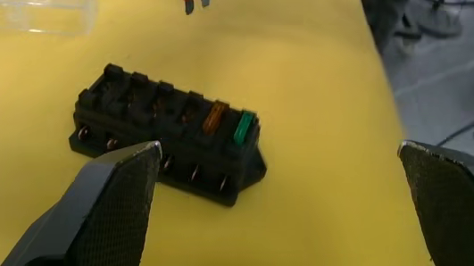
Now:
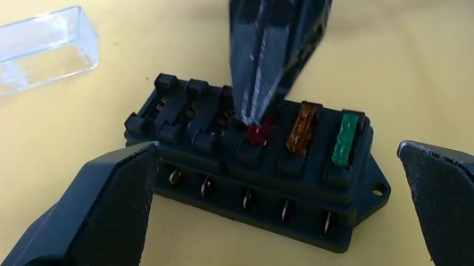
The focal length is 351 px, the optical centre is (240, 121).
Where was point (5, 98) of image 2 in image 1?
[5, 32]
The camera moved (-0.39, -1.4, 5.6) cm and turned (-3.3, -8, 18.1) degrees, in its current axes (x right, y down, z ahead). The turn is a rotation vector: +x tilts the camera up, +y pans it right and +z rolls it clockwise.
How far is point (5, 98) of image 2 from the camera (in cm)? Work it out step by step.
In image 1: (5, 32)
Lens distortion: small
Without the rotation = (5, 32) rotated by (3.3, 8, -18.1) degrees = (51, 84)
Parallax in x = 51 − 5 = 46 px
Pixels from centre = 51 − 240 = -189 px
Depth = (focal length × move right − pixels from centre × move ahead) / parallax = (351 × (-0.39) − (-189) × 5.6) / 46 = (-136.89 − (-1058.4)) / 46 = 921.51 / 46 = 20.0 cm
